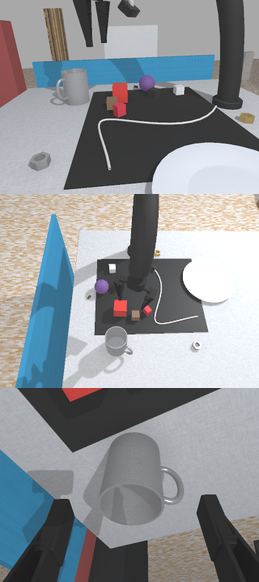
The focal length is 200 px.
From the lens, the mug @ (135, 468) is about 258 mm away.
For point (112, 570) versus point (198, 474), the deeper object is point (112, 570).
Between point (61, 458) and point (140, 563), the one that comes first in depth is point (61, 458).
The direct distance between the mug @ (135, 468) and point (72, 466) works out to 165 mm.
